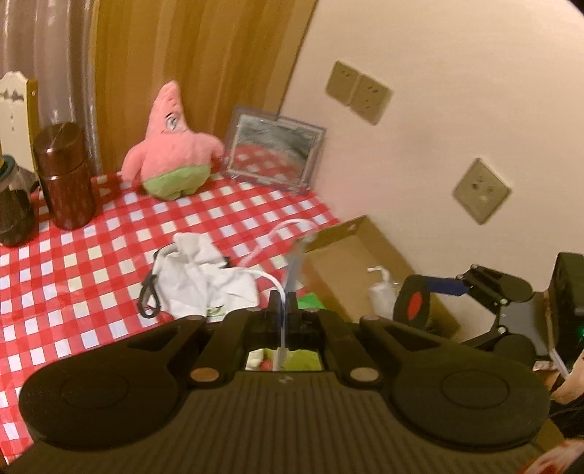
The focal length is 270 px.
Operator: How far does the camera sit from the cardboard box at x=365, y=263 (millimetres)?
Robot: 590 mm.
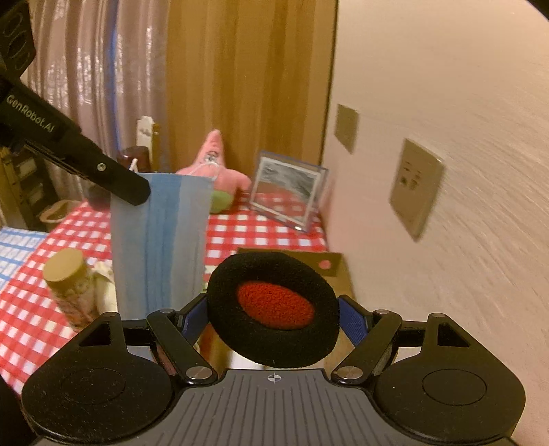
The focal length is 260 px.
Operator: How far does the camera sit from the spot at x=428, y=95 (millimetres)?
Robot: 198 mm.
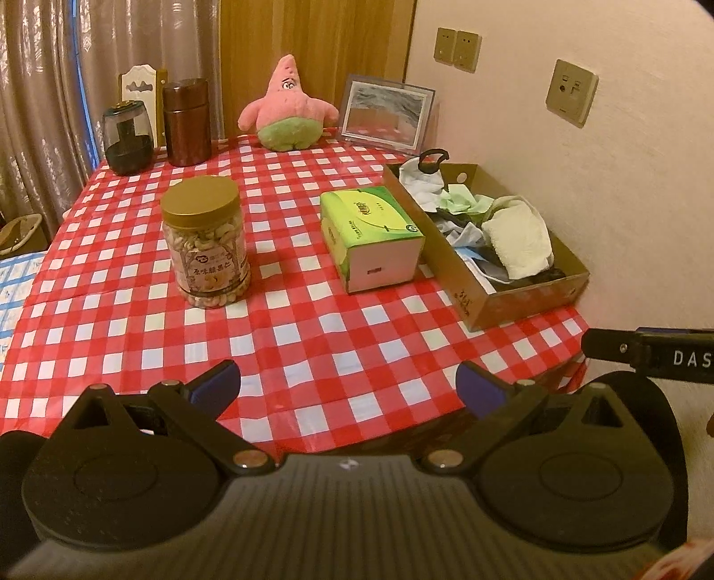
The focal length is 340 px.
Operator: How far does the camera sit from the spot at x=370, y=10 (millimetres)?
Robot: 649 mm.
